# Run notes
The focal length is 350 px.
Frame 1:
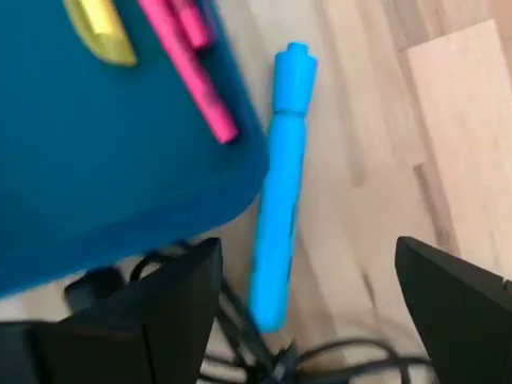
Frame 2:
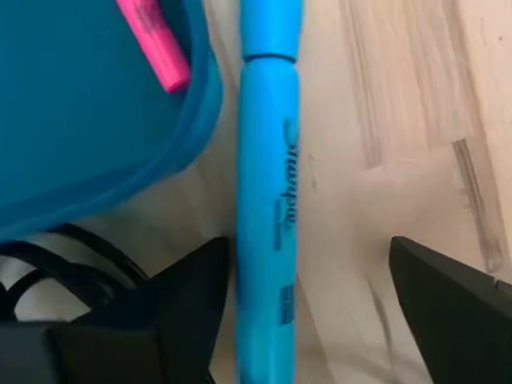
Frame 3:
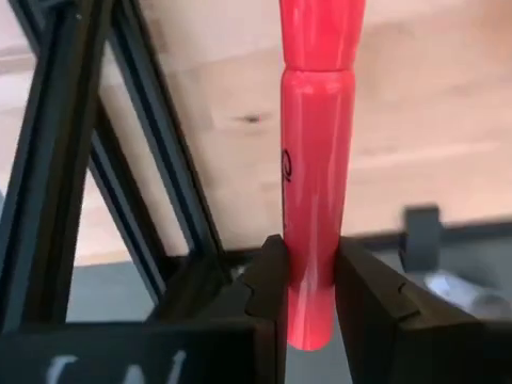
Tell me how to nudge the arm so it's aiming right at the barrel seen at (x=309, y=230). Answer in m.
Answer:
0.003 m to the left, then 0.017 m up
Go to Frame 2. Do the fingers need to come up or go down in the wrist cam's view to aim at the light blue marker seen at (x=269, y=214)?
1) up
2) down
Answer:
1) up
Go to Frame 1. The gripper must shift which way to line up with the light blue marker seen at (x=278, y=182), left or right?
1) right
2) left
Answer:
2) left
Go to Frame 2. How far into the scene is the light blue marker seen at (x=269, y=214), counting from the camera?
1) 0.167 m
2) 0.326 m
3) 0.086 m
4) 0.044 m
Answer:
3) 0.086 m
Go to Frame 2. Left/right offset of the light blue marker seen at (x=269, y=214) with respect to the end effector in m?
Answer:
0.013 m to the left
